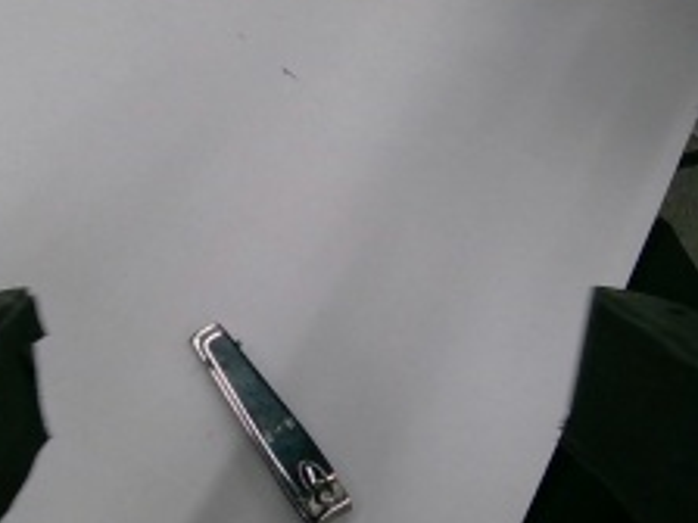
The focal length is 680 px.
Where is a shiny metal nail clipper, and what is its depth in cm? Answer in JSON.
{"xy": [300, 465], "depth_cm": 16.5}
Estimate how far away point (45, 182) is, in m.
0.18
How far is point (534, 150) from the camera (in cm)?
21.5
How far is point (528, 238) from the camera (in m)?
0.20
